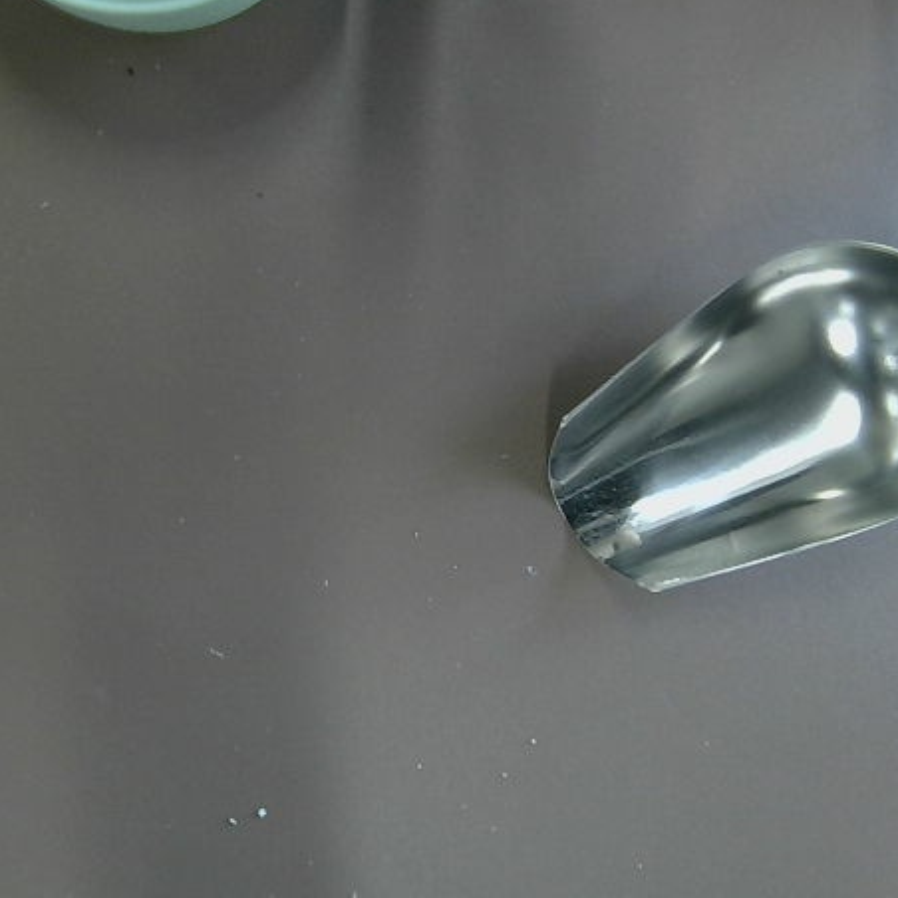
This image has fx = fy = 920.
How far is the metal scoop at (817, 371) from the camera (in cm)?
32.4
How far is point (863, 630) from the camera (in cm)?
34.5
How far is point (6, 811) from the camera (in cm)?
33.1
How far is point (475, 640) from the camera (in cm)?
33.9
